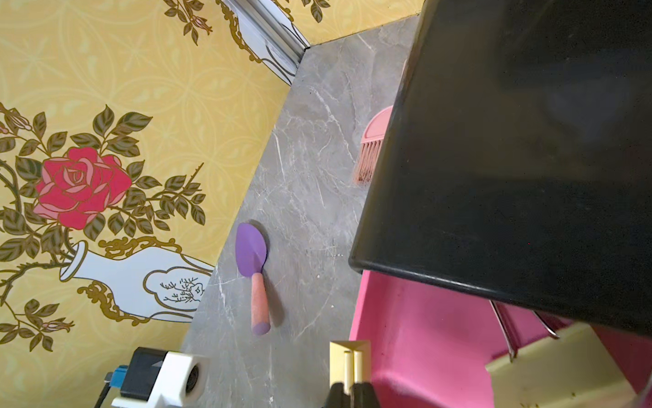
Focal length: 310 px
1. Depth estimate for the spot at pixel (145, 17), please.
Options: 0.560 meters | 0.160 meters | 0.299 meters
0.560 meters
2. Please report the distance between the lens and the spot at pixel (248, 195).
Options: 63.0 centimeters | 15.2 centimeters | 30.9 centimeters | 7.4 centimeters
63.0 centimeters
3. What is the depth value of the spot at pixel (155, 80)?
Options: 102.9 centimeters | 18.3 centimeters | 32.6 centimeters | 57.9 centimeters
57.9 centimeters
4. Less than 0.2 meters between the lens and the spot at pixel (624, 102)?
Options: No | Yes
Yes
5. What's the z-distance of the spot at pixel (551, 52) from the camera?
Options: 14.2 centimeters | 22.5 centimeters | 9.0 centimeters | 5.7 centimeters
14.2 centimeters
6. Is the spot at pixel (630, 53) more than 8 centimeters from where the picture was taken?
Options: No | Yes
Yes
